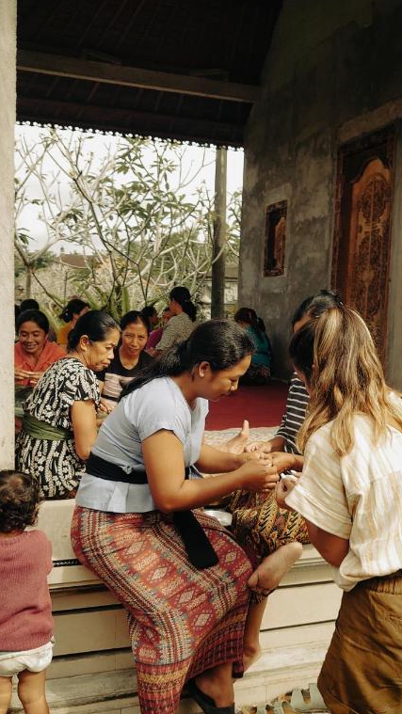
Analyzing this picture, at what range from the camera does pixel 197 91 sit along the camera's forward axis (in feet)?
29.7

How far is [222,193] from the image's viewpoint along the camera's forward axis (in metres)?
12.8

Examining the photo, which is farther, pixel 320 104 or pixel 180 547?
pixel 320 104

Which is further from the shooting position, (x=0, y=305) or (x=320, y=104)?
(x=320, y=104)

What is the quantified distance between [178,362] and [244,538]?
2.87ft

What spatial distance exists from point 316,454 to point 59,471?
5.23 ft

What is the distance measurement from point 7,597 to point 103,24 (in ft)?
26.8

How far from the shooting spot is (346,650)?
1847mm

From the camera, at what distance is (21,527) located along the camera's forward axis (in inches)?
90.8

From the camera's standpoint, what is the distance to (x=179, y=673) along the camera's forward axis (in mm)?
2327

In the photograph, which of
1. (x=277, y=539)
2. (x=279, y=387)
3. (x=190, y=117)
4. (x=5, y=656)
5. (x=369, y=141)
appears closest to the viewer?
(x=5, y=656)

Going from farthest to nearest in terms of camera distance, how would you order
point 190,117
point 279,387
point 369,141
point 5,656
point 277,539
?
point 190,117
point 279,387
point 369,141
point 277,539
point 5,656

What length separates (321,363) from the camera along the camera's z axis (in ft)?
6.30

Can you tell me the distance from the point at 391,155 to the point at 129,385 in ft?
16.4

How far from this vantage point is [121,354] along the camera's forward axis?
4691 millimetres

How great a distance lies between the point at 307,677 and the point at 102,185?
41.4 feet

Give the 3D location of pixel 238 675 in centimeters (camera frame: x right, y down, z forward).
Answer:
(16, 132, 273)

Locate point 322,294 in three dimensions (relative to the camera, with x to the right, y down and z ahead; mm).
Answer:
(565, -289, 3124)

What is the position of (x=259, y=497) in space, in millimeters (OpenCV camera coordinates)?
(264, 634, 3002)

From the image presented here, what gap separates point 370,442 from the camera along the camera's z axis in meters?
1.83

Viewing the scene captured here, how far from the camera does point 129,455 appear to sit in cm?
249

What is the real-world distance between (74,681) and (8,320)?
148cm

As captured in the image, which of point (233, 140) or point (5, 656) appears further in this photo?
point (233, 140)
